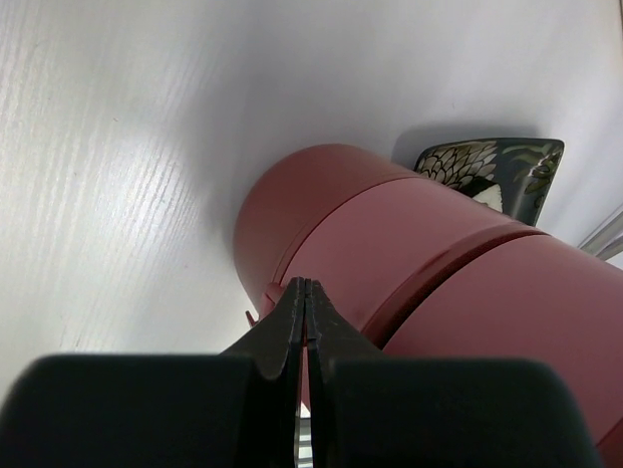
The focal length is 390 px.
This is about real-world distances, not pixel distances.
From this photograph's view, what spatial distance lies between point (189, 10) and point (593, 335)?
23.9 cm

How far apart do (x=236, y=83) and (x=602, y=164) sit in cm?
46.9

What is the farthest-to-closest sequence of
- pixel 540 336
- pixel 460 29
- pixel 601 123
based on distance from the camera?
pixel 601 123, pixel 460 29, pixel 540 336

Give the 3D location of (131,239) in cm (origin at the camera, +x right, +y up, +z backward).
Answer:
(-11.7, -0.4, -25.5)

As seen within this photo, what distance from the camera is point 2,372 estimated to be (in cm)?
25.4

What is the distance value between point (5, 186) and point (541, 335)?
0.262 meters

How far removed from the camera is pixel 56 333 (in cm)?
25.9

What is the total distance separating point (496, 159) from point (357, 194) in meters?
0.222

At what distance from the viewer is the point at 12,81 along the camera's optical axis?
0.193 m

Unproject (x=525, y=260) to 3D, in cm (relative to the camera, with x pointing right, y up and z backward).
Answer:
(8.2, -1.0, -14.9)

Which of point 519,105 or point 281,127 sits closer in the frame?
point 281,127

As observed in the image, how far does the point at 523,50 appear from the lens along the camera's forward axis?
338 mm

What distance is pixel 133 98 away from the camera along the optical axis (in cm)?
22.1

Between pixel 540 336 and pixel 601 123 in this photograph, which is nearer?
pixel 540 336

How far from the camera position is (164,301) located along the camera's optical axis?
0.936ft

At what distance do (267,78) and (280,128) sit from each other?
33mm

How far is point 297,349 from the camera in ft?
0.273

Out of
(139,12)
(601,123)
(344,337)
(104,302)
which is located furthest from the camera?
(601,123)

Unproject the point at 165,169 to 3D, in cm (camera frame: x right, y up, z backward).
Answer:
(-9.2, 4.1, -24.5)

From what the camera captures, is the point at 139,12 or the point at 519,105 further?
the point at 519,105

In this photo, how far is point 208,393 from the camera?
3.2 cm

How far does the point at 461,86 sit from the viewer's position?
0.324 meters

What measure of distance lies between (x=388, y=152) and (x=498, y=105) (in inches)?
4.78
